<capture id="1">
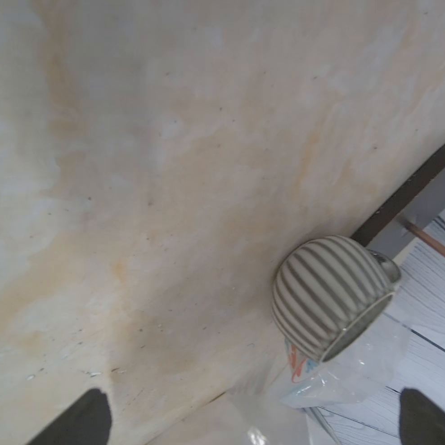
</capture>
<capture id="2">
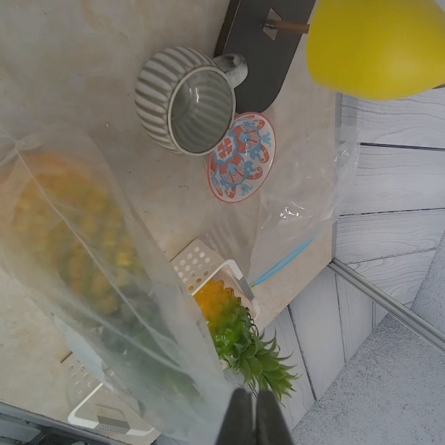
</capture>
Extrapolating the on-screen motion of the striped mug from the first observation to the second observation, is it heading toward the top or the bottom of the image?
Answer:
The top.
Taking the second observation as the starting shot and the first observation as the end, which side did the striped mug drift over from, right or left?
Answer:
Left.
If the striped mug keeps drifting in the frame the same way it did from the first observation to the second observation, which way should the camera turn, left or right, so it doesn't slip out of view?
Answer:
Left.
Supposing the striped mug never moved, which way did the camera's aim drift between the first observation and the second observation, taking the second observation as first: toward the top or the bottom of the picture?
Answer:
The top.
